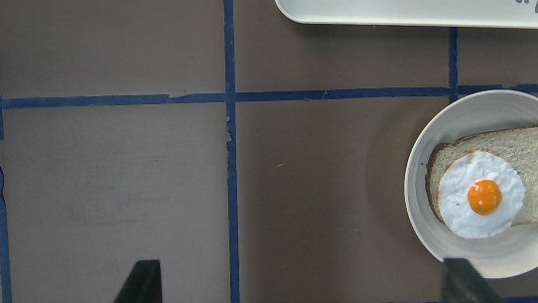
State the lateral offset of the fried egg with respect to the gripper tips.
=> Right: 21.0 cm.
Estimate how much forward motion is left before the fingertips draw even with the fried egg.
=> 30.5 cm.
